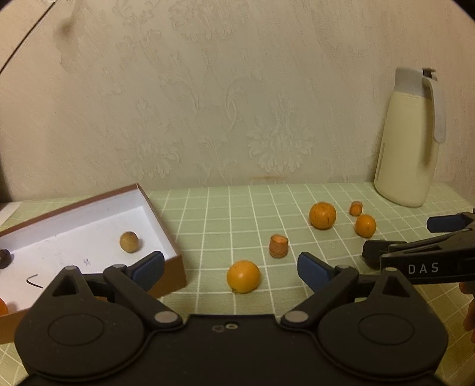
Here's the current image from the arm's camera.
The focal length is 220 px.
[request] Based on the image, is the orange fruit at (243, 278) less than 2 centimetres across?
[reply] no
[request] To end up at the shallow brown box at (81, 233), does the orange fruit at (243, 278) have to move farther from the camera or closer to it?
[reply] farther
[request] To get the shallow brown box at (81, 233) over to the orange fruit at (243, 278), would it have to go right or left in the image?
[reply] right
